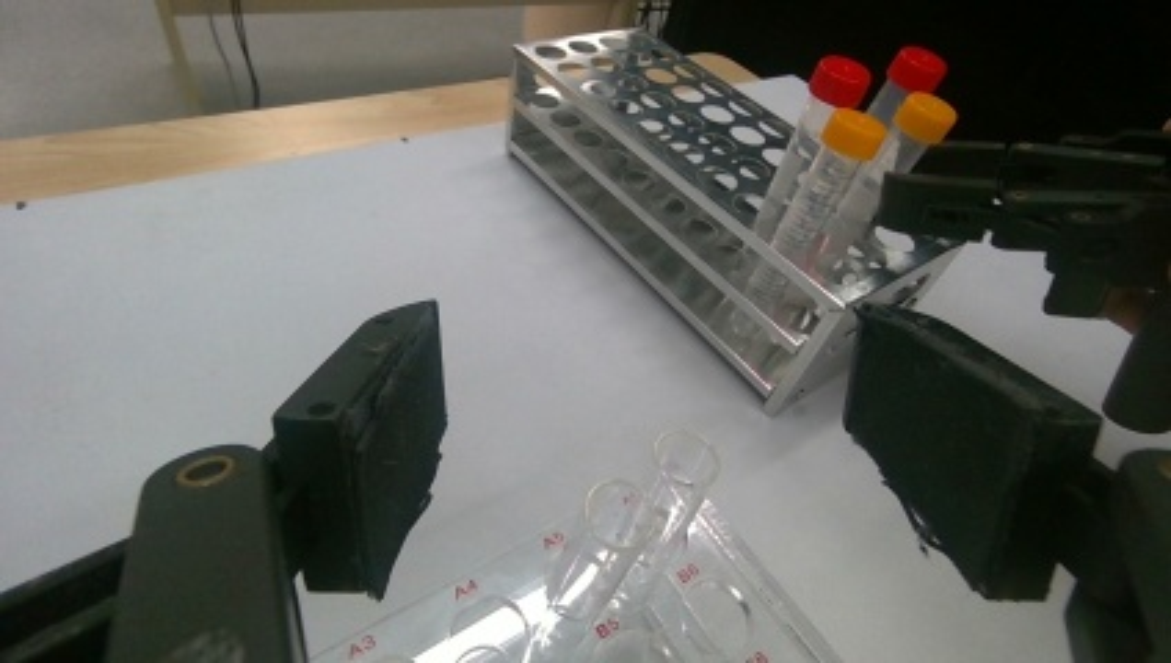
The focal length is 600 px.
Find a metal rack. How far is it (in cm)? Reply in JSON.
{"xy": [647, 145], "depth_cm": 29.0}
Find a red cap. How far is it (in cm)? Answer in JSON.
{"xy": [840, 81], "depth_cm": 22.7}
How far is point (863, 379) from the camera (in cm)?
9.7
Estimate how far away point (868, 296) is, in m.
0.243
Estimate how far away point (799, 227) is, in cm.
24.6
